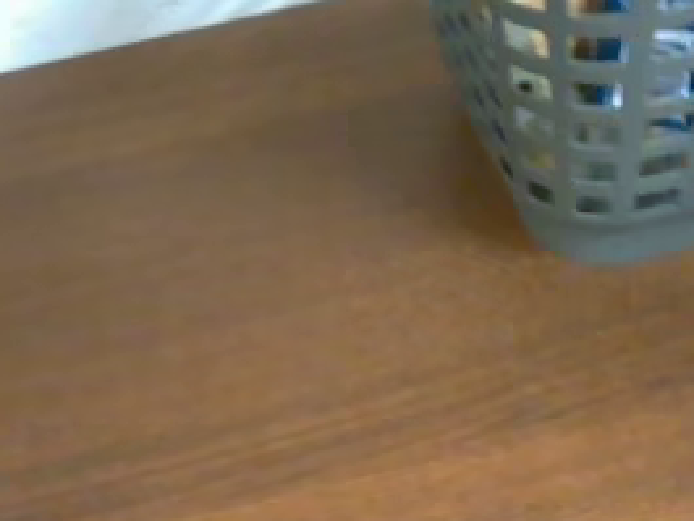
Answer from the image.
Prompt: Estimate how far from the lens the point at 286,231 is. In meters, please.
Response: approx. 0.493 meters

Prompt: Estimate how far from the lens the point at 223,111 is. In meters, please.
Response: approx. 0.590 meters

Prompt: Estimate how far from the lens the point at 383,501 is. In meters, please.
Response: approx. 0.367 meters

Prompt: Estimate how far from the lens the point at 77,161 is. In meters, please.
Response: approx. 0.576 meters

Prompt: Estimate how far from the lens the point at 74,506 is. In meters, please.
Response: approx. 0.388 meters

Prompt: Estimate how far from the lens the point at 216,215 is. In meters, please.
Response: approx. 0.515 meters

